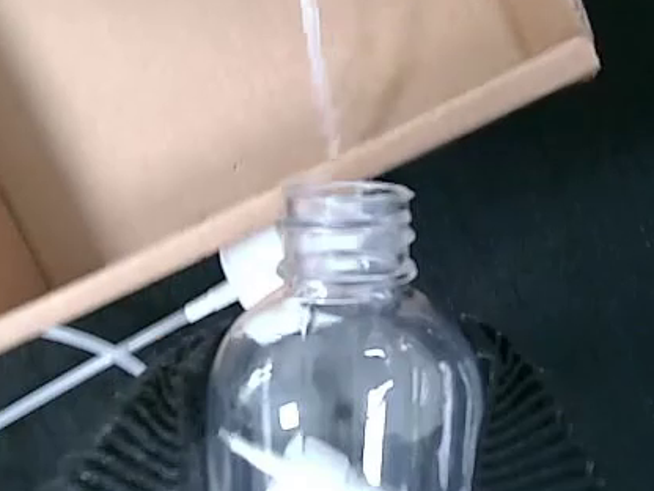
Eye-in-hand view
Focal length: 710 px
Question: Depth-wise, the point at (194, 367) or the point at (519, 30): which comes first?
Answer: the point at (194, 367)

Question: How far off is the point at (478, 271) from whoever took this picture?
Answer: 199 millimetres

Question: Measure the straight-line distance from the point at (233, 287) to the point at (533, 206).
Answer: 86 millimetres

